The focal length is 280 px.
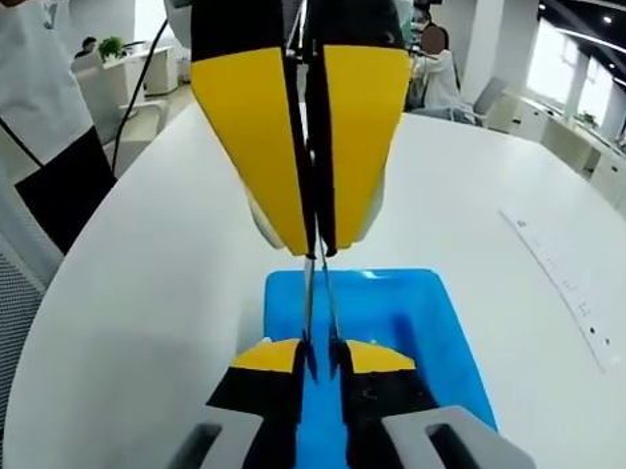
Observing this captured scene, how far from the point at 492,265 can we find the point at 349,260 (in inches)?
6.63

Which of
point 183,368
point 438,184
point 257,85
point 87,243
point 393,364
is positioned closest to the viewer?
point 257,85

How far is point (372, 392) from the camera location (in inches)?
2.79

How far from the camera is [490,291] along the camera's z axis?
0.809 feet

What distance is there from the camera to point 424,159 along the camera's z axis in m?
0.47

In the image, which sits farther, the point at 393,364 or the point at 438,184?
the point at 438,184

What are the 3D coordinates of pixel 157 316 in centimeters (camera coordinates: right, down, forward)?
(-12.7, 6.8, 19.9)

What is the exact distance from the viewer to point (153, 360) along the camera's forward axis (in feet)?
0.56

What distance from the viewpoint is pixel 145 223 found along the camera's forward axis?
28.0 centimetres

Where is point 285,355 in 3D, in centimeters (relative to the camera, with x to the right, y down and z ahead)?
(-1.0, 4.3, 9.4)

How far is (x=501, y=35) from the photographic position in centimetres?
252.9

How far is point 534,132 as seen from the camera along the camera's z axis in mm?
2159

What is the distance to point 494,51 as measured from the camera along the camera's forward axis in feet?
8.79

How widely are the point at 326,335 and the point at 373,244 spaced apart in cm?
12.0

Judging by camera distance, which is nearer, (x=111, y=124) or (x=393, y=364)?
(x=393, y=364)

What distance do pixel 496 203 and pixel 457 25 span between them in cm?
442.1

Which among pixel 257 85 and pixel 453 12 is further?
pixel 453 12

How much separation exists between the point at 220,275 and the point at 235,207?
102 mm

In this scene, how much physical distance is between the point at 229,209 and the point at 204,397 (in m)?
0.21

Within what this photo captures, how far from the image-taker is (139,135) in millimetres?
2136

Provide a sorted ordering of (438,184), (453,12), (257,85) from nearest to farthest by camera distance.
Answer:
(257,85), (438,184), (453,12)

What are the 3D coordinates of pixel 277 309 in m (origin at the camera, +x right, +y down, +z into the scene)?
(-0.023, 0.048, 0.174)

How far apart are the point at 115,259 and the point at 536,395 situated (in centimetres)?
41.2
